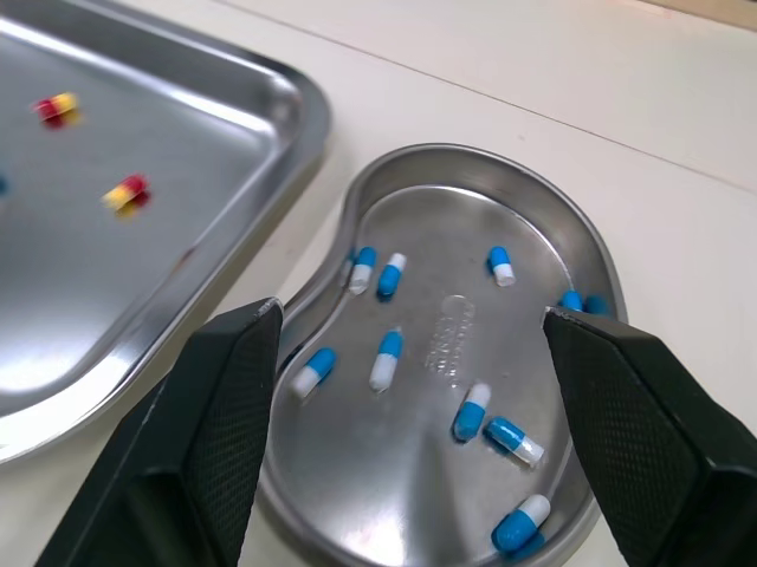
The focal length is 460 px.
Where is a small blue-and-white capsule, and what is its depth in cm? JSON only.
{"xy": [322, 363], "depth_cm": 15.6}
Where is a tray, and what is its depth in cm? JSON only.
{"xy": [371, 484], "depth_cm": 14.1}
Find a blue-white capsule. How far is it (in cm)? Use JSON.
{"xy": [390, 351], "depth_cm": 16.7}
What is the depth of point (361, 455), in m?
0.15
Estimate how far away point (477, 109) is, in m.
0.27
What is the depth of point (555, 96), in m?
0.29
